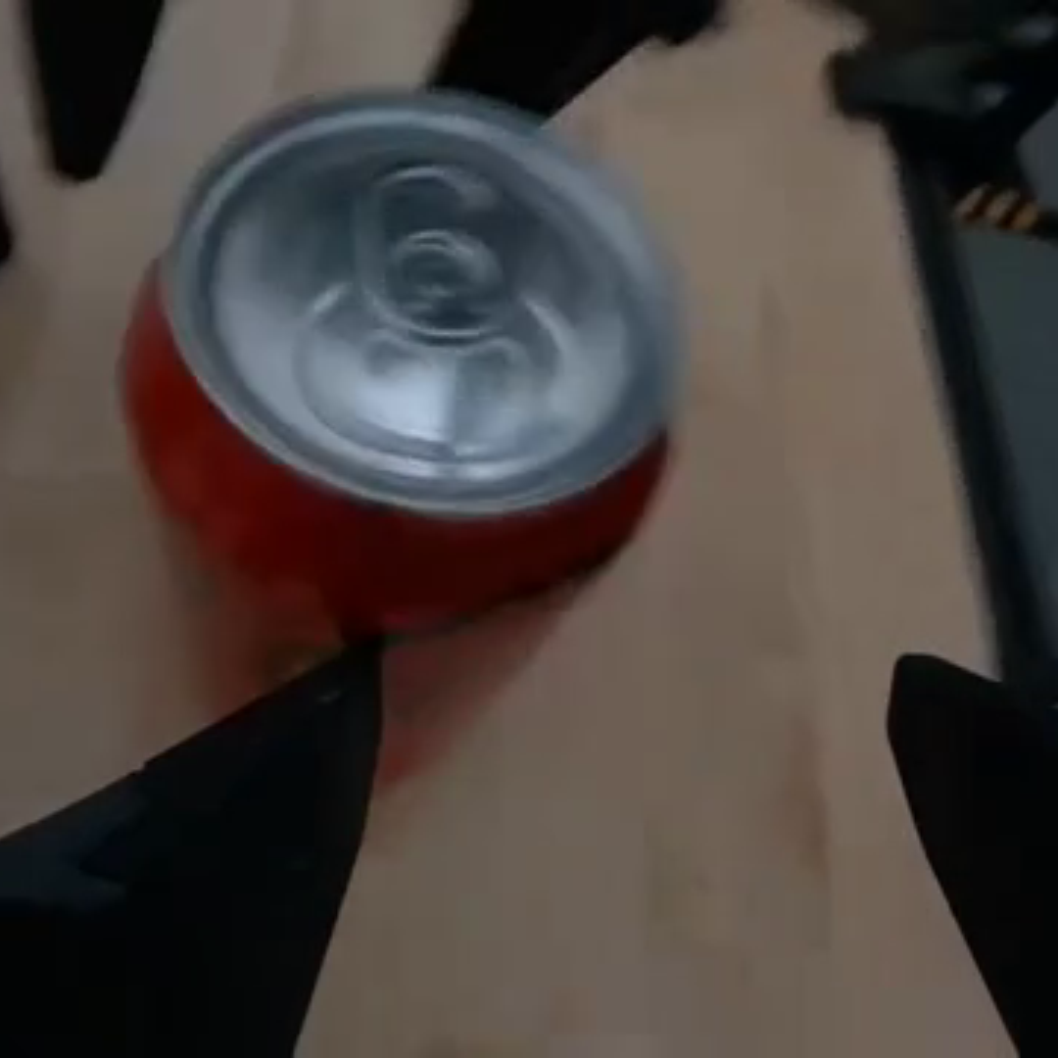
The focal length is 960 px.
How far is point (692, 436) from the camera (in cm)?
25.2
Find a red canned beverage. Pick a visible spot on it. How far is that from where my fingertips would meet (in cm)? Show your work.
Where the fingertips would meet: at (644, 705), depth: about 11.0 cm
Red canned beverage: at (404, 342), depth: about 10.3 cm
Ahead = object depth - fingertip depth = 10.3 - 11.0 = -0.7 cm
Right of the fingertips: about -2.6 cm
Down from the fingertips: about -4.0 cm
Straight-line distance = sqrt(ahead^2 + right^2 + down^2) = sqrt((-0.7)^2 + (-2.6)^2 + (-4.0)^2) = 4.8 cm
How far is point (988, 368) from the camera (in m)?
0.29
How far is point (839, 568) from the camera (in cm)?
24.7
